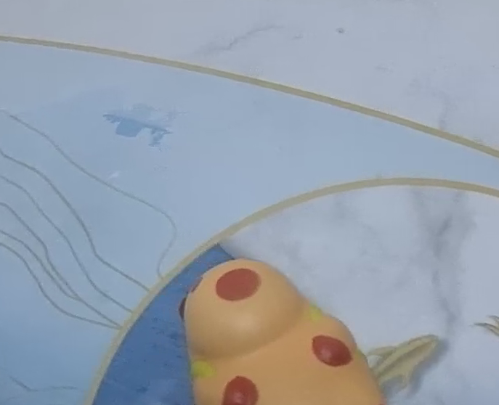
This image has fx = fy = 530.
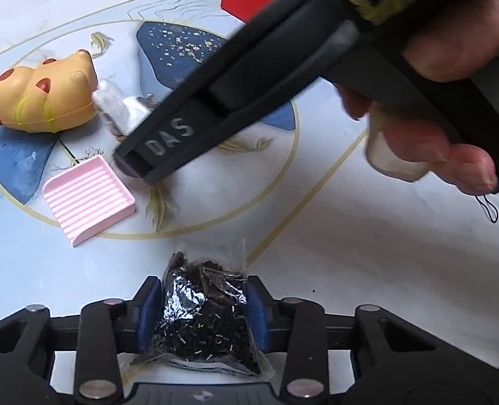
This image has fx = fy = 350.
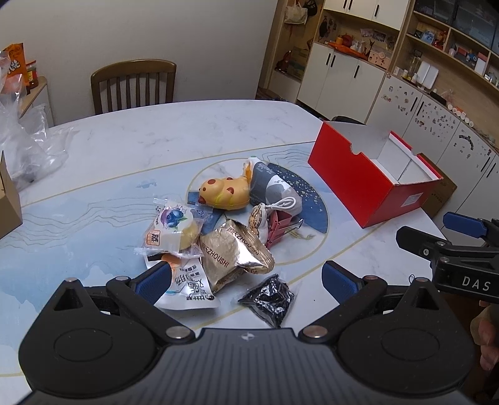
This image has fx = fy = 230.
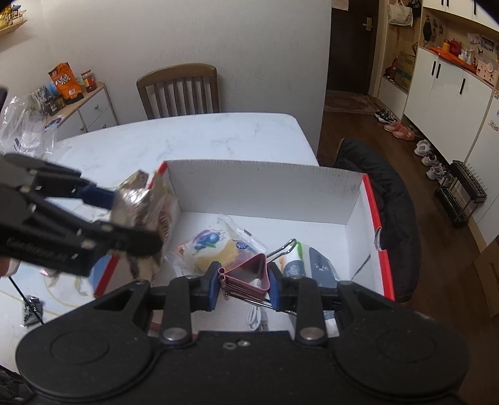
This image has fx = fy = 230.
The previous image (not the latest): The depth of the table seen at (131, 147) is 0.44 m.
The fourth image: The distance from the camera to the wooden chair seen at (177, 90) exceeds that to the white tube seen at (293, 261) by 0.87 m.
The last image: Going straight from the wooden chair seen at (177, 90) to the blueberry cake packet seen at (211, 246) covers 1.16 m.
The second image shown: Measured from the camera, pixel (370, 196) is 0.24 m away.
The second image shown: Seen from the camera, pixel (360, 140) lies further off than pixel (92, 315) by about 0.18 m.
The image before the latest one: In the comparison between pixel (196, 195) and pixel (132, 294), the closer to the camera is pixel (132, 294).
